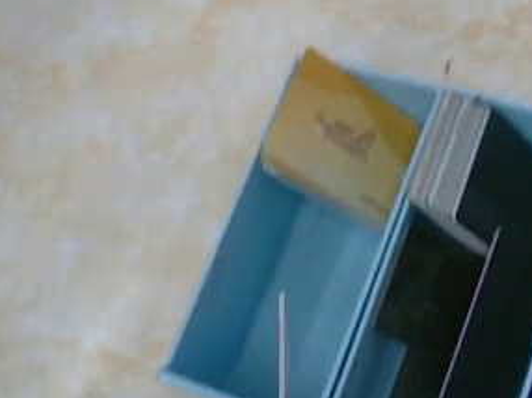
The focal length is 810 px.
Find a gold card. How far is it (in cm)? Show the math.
Position in the image: (341, 140)
Endpoints: (316, 194), (369, 85)
Size in pixels = sqrt((369 - 316)**2 + (194 - 85)**2) = 121 px
True size ~ 5.8 cm
Depth = focal length * true size / size in pixels = 810 * 5.8 / 121 = 38.8 cm
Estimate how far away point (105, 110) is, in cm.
47.6
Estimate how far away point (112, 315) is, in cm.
44.2
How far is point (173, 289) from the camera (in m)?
0.440
